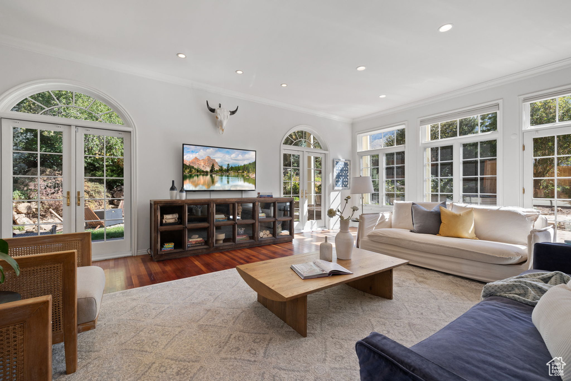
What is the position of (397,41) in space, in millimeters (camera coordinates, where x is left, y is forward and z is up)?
(-1352, 3049, 1792)

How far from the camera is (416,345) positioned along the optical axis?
993 mm

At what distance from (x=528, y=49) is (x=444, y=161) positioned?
207cm

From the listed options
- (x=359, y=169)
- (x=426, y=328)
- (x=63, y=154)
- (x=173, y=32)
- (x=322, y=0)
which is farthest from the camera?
(x=359, y=169)

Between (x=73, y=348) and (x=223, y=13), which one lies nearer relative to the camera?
(x=73, y=348)

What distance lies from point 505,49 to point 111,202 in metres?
5.67

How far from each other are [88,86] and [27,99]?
0.67 m

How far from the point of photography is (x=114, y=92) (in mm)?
3605

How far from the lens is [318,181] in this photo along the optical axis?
609 centimetres

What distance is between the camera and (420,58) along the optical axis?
136 inches

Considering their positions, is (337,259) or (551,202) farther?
(551,202)

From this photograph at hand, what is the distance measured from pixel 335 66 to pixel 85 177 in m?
3.85

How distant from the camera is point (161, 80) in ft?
13.0

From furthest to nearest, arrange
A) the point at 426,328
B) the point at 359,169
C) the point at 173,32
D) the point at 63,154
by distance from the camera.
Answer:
the point at 359,169 > the point at 63,154 > the point at 173,32 > the point at 426,328

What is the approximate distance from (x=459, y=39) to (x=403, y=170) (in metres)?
2.92

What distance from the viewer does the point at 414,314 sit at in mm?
1995

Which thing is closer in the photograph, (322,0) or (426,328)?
(426,328)

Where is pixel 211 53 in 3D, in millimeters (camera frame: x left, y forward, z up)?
(973, 3311, 1793)

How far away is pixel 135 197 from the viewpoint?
3.72 metres

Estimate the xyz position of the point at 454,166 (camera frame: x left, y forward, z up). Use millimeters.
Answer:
(-3160, 4730, 448)

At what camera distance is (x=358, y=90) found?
4.57 meters

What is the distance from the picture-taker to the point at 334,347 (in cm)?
160

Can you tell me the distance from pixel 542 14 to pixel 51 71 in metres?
5.64
